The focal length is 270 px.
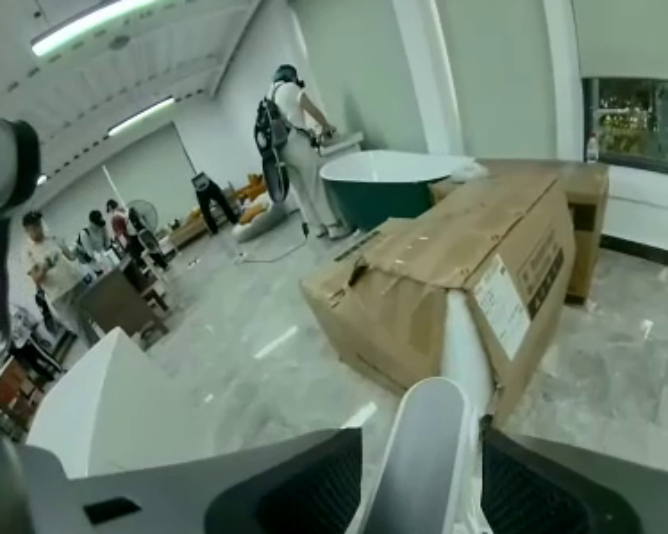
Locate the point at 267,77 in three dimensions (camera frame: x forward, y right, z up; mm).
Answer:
(3431, -1011, 2494)

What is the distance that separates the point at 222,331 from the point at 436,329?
6.269ft

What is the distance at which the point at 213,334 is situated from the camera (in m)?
2.032

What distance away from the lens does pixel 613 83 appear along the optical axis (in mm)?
785

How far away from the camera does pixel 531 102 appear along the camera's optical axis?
3.891 ft

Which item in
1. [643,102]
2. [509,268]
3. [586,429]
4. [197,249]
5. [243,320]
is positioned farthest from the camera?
[197,249]

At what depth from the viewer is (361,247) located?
3.668ft

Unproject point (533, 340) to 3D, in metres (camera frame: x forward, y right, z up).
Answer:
(0.458, 0.419, -0.153)

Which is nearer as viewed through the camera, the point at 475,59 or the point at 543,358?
the point at 543,358

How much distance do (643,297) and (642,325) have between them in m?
0.205

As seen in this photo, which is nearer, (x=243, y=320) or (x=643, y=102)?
(x=643, y=102)

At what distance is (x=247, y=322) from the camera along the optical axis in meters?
1.968

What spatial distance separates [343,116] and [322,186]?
0.994 m

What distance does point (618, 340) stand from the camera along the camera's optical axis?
63.2cm

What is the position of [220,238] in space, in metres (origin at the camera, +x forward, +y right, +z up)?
(4.801, -1.951, 0.502)

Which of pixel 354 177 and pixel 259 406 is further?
pixel 354 177

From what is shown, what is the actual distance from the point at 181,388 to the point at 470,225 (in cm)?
190.7

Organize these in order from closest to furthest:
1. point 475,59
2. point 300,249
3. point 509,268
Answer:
point 509,268
point 475,59
point 300,249

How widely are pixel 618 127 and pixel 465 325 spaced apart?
1617mm

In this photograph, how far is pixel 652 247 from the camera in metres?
0.785

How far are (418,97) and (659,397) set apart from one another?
217.9 centimetres

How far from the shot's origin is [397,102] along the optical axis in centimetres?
205.9

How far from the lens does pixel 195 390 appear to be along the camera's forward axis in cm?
155.2
